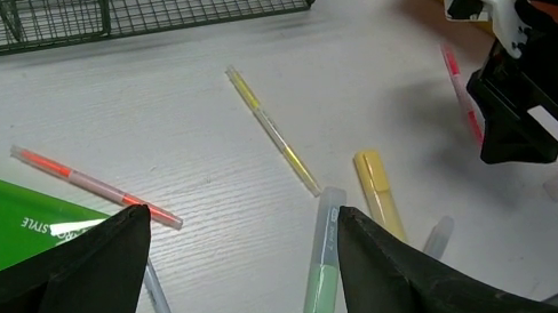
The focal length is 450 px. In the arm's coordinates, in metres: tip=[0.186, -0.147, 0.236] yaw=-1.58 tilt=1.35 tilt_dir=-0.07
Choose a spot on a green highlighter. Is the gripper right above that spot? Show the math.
Green highlighter: pixel (324, 270)
Where the gripper would land: (181, 311)
Offset right in the image: about 0.114 m
Offset up in the image: about 0.035 m
Image right, in the arm's axes = (cos(yaw), sin(yaw)) = (cos(-1.58), sin(-1.58)) = (-0.009, -1.000)
Image up, in the arm's axes = (-sin(yaw), cos(yaw)) = (1.000, -0.009)
Move = offset right * image right + offset up * image up = 0.114 * (-0.009, -1.000) + 0.035 * (1.000, -0.009) = (0.034, -0.114) m
Goal = tip + move = (0.186, -0.147) + (0.034, -0.114) = (0.220, -0.261) m
Length of the move = sqrt(0.034^2 + (-0.114)^2) = 0.119 m
Lined up (within 0.02 m)? 0.119 >= 0.02, so no
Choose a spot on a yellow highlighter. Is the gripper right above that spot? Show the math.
Yellow highlighter: pixel (369, 166)
Where the gripper would land: (181, 311)
Offset right in the image: about 0.163 m
Offset up in the image: about 0.135 m
Image right, in the arm's axes = (cos(yaw), sin(yaw)) = (cos(-1.58), sin(-1.58)) = (-0.009, -1.000)
Image up, in the arm's axes = (-sin(yaw), cos(yaw)) = (1.000, -0.009)
Move = offset right * image right + offset up * image up = 0.163 * (-0.009, -1.000) + 0.135 * (1.000, -0.009) = (0.134, -0.164) m
Goal = tip + move = (0.186, -0.147) + (0.134, -0.164) = (0.320, -0.311) m
Length of the move = sqrt(0.134^2 + (-0.164)^2) = 0.212 m
Lined up (within 0.02 m)? 0.212 >= 0.02, so no
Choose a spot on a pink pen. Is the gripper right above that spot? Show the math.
Pink pen: pixel (87, 183)
Where the gripper would land: (181, 311)
Offset right in the image: about -0.085 m
Offset up in the image: about 0.098 m
Image right, in the arm's axes = (cos(yaw), sin(yaw)) = (cos(-1.58), sin(-1.58)) = (-0.009, -1.000)
Image up, in the arm's axes = (-sin(yaw), cos(yaw)) = (1.000, -0.009)
Move = offset right * image right + offset up * image up = -0.085 * (-0.009, -1.000) + 0.098 * (1.000, -0.009) = (0.099, 0.084) m
Goal = tip + move = (0.186, -0.147) + (0.099, 0.084) = (0.285, -0.063) m
Length of the move = sqrt(0.099^2 + 0.084^2) = 0.130 m
Lined up (within 0.02 m)? 0.130 >= 0.02, so no
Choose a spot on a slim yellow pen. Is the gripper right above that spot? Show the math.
Slim yellow pen: pixel (234, 75)
Where the gripper would land: (181, 311)
Offset right in the image: about 0.034 m
Offset up in the image: about 0.224 m
Image right, in the arm's axes = (cos(yaw), sin(yaw)) = (cos(-1.58), sin(-1.58)) = (-0.009, -1.000)
Image up, in the arm's axes = (-sin(yaw), cos(yaw)) = (1.000, -0.009)
Move = offset right * image right + offset up * image up = 0.034 * (-0.009, -1.000) + 0.224 * (1.000, -0.009) = (0.224, -0.036) m
Goal = tip + move = (0.186, -0.147) + (0.224, -0.036) = (0.410, -0.183) m
Length of the move = sqrt(0.224^2 + (-0.036)^2) = 0.227 m
Lined up (within 0.02 m)? 0.227 >= 0.02, so no
